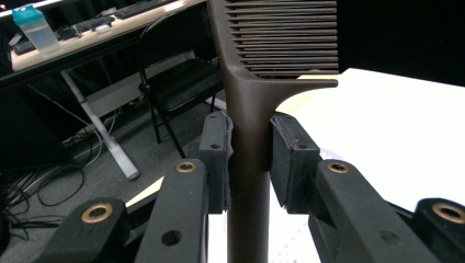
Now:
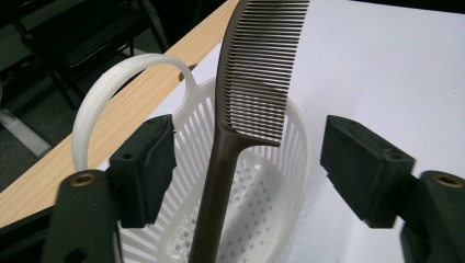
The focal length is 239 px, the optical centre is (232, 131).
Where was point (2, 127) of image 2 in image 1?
[107, 150]
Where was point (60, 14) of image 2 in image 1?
[168, 70]
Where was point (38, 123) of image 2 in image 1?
[132, 150]
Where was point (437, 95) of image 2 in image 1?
out of view
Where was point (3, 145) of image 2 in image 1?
[105, 164]
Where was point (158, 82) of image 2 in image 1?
hidden
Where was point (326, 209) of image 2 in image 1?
hidden
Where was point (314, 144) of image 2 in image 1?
hidden
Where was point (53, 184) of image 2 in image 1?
hidden
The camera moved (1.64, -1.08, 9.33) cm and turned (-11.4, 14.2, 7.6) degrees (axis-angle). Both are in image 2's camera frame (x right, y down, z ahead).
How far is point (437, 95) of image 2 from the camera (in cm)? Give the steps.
Same point in image 1: out of view, so can't triangulate
Depth ≈ 26.1 cm
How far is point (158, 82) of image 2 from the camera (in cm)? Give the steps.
Same point in image 1: hidden, so can't triangulate
Depth ≈ 34.9 cm
